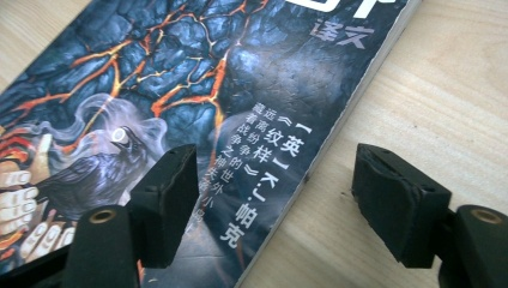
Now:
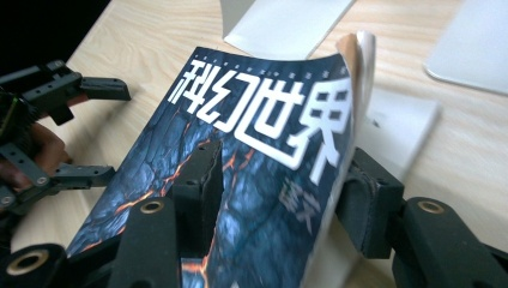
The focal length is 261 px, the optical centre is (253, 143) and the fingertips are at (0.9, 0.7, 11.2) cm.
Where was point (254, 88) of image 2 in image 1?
out of view
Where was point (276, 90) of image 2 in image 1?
out of view
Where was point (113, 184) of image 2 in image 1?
[64, 37]
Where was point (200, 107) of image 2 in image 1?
out of view
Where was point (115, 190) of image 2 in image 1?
[69, 42]
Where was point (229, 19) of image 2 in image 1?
out of view
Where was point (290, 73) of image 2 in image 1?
out of view
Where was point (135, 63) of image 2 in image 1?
out of view
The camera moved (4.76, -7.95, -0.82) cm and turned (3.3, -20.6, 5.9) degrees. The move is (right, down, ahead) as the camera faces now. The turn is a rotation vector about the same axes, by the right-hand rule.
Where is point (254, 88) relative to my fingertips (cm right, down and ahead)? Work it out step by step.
In image 1: out of view, so can't triangulate
Estimated depth ≈ 16.3 cm
Right of the camera = (x − centre x) × depth / focal length = (254 − 253) × 16.3 / 261 = 0.1 cm
Down from the camera = (y − centre y) × depth / focal length = (88 − 143) × 16.3 / 261 = -3.4 cm
Offset = (right, down, depth) − fingertips = (0.1, -3.4, 16.3) − (0.9, 0.7, 11.2) = (-0.8, -4.1, 5.1) cm
Between the fingers? no
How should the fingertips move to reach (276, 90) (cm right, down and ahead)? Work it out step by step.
In image 1: out of view, so can't triangulate
Estimated depth ≈ 14.9 cm
Right of the camera = (x − centre x) × depth / focal length = (276 − 253) × 14.9 / 261 = 1.3 cm
Down from the camera = (y − centre y) × depth / focal length = (90 − 143) × 14.9 / 261 = -3.0 cm
Offset = (right, down, depth) − fingertips = (1.3, -3.0, 14.9) − (0.9, 0.7, 11.2) = (0.4, -3.7, 3.7) cm
Between the fingers? no
